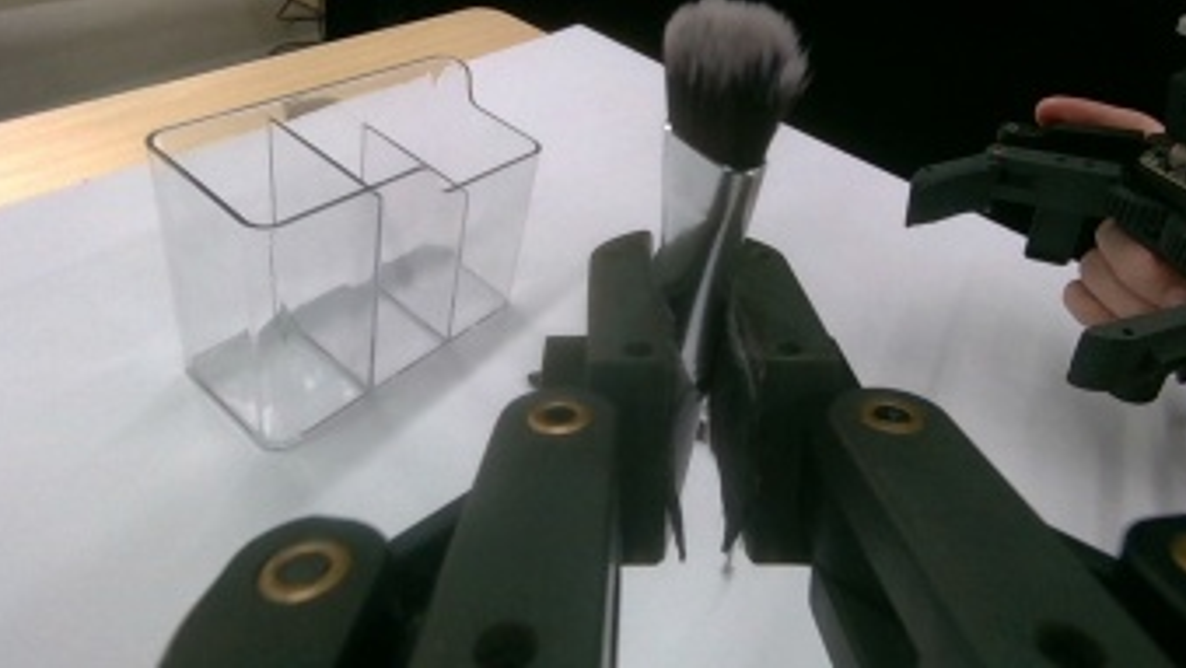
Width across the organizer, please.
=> 13.2 cm.
